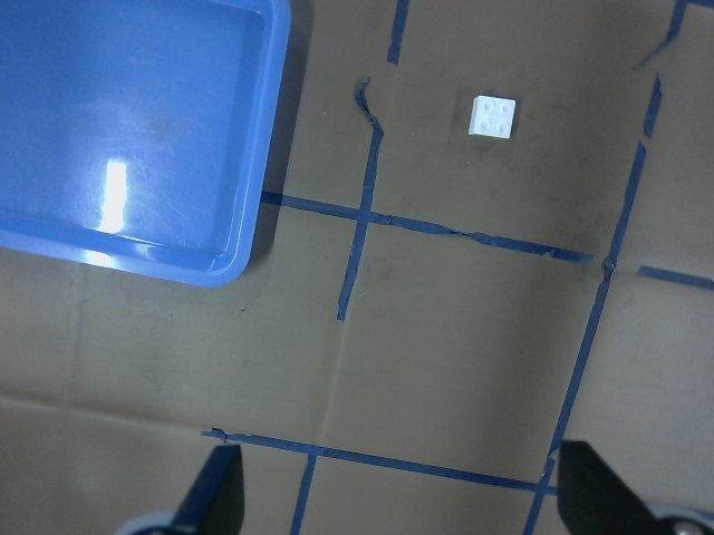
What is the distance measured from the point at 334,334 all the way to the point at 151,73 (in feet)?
0.932

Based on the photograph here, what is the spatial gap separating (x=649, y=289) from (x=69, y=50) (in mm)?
568

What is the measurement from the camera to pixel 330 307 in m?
0.490

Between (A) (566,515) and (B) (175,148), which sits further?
(B) (175,148)

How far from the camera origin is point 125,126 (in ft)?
1.493

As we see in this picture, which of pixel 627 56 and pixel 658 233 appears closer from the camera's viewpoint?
pixel 627 56

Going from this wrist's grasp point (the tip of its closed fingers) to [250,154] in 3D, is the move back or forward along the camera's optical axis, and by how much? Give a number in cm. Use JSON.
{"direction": "forward", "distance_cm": 27.6}

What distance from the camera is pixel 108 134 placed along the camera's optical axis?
456mm

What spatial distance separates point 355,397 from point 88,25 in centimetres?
40.9

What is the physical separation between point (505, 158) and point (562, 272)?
0.121 m

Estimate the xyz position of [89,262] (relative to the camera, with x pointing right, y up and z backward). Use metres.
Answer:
(-0.233, 0.004, -0.449)

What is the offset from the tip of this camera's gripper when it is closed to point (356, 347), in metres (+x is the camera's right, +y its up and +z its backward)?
(-0.015, -0.019, -0.339)

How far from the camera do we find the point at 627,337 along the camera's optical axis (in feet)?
1.654

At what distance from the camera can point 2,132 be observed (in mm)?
454

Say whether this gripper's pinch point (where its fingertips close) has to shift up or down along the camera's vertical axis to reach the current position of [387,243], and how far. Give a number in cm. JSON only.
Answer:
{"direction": "up", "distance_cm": 8.0}

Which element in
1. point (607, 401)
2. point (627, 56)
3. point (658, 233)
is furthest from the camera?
point (607, 401)

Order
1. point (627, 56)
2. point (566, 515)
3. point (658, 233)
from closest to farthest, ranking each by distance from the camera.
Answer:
point (566, 515) < point (627, 56) < point (658, 233)

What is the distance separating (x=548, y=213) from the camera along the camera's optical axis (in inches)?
18.85

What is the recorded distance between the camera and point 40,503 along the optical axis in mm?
525

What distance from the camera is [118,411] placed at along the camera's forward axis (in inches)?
19.98

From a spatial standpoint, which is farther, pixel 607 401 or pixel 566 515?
pixel 607 401

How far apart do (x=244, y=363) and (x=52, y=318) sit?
0.606 ft

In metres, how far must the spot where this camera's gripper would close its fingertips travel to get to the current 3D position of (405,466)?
0.393

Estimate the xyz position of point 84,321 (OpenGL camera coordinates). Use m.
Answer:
(-0.260, -0.051, -0.489)

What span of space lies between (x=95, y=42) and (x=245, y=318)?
10.72 inches

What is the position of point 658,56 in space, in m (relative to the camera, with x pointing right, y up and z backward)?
(0.264, 0.187, -0.455)

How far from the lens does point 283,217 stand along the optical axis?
1.552 feet
